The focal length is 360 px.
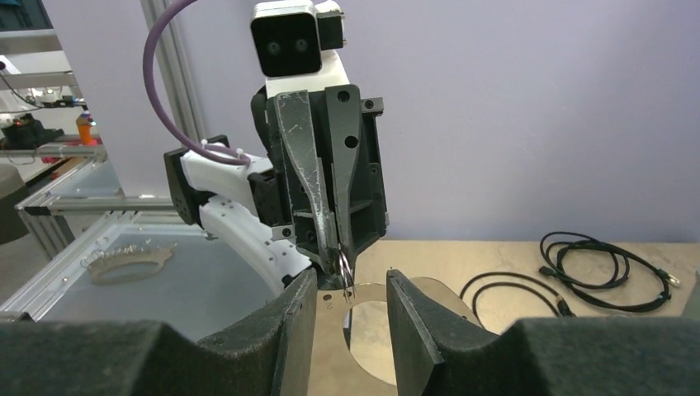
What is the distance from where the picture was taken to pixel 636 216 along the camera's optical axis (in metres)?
0.73

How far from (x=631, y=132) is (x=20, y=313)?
3.545 ft

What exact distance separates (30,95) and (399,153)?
3.871ft

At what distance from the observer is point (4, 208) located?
197.1 cm

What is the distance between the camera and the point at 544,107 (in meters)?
0.63

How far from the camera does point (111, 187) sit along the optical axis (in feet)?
3.37

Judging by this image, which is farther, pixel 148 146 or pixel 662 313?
pixel 148 146

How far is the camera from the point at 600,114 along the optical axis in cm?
62.8

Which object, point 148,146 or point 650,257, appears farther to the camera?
point 148,146

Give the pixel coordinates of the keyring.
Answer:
[342, 268]

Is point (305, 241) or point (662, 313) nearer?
point (305, 241)

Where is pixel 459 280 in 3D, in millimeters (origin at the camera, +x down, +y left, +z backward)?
(143, -189, -656)

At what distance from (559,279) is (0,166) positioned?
269.7 centimetres

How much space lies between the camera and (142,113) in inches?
30.56

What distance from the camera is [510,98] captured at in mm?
625

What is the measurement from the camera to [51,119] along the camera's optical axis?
131.0 cm

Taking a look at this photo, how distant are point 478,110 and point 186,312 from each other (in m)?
0.61

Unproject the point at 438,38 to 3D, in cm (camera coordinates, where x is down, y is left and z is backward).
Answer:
(-26.7, -13.4, -58.0)
